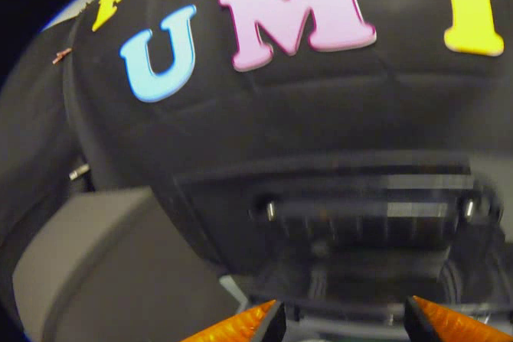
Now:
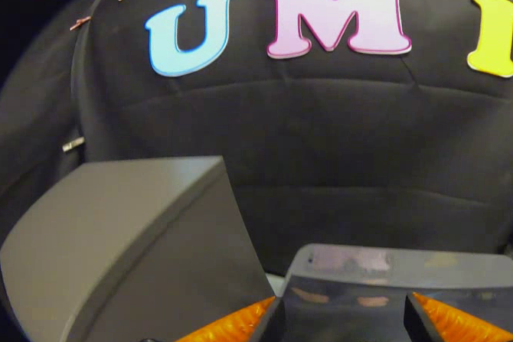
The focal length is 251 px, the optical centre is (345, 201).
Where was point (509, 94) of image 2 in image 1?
[502, 72]
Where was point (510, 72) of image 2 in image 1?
[498, 49]
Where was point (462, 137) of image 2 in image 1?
[460, 119]
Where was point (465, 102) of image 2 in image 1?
[457, 86]
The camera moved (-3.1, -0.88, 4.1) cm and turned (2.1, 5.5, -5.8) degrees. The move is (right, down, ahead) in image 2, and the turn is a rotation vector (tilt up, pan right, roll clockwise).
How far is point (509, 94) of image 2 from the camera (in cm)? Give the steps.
Same point in image 1: (502, 72)
Lens distortion: too large to triangulate
Depth by eye ≈ 45.7 cm
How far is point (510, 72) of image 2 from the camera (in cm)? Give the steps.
Same point in image 1: (498, 49)
Lens distortion: too large to triangulate
Depth by eye ≈ 42.0 cm
